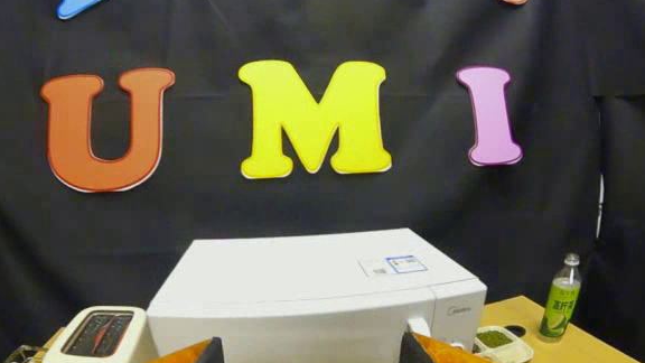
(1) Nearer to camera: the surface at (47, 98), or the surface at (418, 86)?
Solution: The surface at (47, 98)
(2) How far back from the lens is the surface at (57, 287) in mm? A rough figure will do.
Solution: About 597 mm
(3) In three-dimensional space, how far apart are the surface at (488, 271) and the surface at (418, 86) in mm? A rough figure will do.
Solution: About 569 mm
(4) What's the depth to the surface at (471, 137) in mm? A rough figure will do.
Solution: About 826 mm
